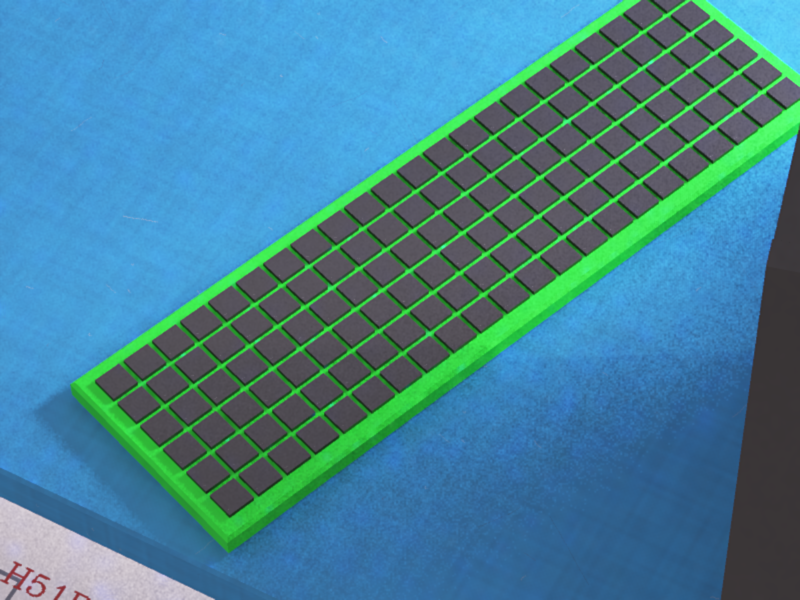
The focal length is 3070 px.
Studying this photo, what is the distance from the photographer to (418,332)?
1.613 meters

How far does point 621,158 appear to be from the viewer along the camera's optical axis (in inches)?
66.13

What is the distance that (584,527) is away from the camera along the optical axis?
1561mm

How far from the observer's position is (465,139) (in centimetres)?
168.9

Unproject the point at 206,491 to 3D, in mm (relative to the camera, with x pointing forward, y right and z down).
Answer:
(1558, -98, 97)

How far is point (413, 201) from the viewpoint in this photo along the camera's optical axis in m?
1.665

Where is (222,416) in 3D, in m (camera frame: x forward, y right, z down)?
(1.588, -0.092, 0.060)

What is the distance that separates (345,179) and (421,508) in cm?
21.8

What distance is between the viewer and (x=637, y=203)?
5.451 ft

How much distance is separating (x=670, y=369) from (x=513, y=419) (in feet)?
0.292

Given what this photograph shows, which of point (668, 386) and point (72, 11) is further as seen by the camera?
point (72, 11)

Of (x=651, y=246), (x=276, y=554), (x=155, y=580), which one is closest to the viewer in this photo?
(x=276, y=554)

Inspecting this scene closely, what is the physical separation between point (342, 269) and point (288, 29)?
0.188 metres

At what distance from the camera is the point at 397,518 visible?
156.6cm

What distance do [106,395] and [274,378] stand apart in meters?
0.088

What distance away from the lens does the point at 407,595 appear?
153.9 centimetres

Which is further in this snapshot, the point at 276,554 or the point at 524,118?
the point at 524,118

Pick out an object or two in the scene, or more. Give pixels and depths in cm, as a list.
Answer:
- keyboard [440, 260]: 164.1 cm
